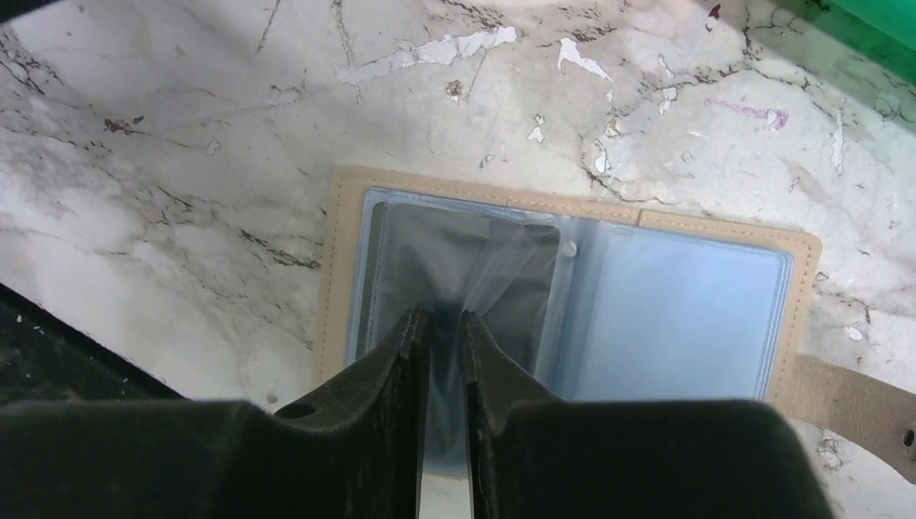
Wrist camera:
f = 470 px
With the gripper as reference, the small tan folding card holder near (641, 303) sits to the right.
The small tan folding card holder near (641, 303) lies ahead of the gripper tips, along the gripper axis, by 0.9 centimetres.
